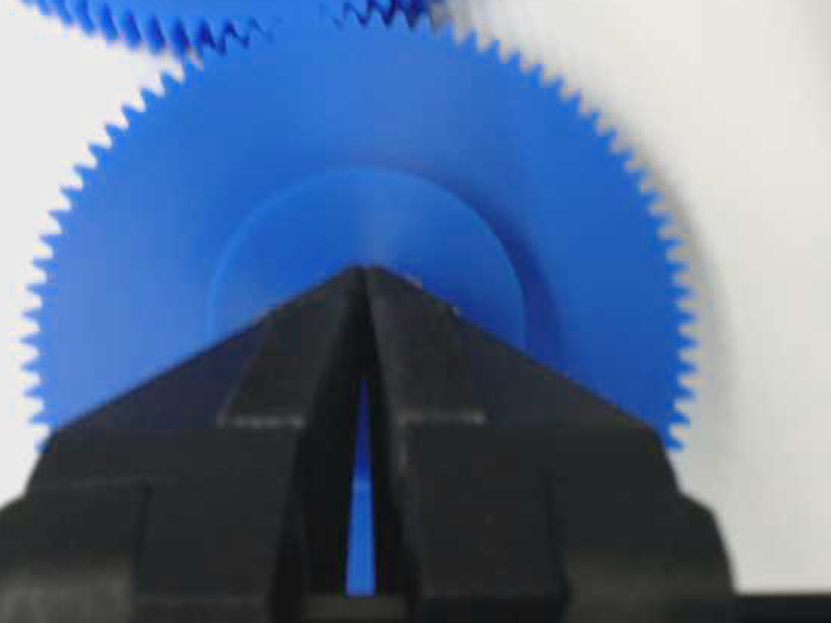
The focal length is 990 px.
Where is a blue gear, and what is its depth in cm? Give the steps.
Location: (324, 151)
Endpoints: (57, 218), (662, 237)
Size in the image = sqrt((662 - 57)^2 + (237 - 218)^2) = 605 px
True size ≈ 10.9 cm
Distance = focal length * true size / size in the image = 990 * 10.9 / 605 = 17.8 cm
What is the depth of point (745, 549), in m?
0.192
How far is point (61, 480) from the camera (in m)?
0.076
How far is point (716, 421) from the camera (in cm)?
19.4
